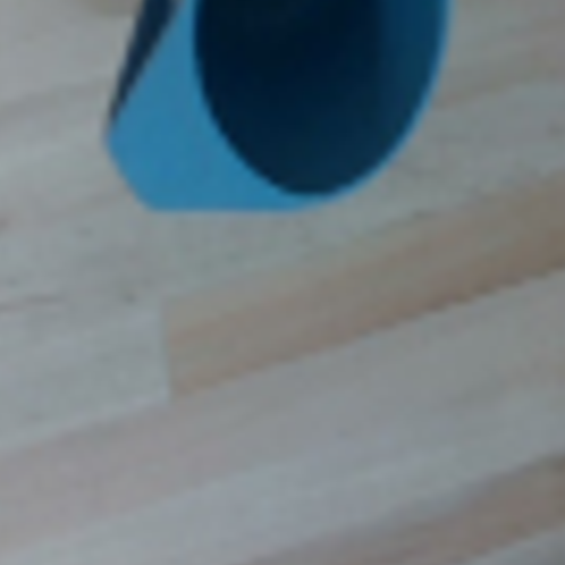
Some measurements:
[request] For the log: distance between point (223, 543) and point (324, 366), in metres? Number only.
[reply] 0.078
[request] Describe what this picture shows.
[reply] A blue, cup-like object with a rounded opening and a dark interior is partly visible at the top of the picture, above a light wood-grain surface.
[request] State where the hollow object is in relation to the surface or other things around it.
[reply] The blue hollow object is over the wood-grain surface, with nothing else clearly visible next to it.
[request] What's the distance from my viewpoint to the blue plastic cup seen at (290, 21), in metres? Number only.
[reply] 0.406
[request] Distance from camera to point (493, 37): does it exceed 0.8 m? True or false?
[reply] False
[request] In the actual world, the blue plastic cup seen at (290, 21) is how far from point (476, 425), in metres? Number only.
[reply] 0.176
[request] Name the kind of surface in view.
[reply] Light wood-grain surface
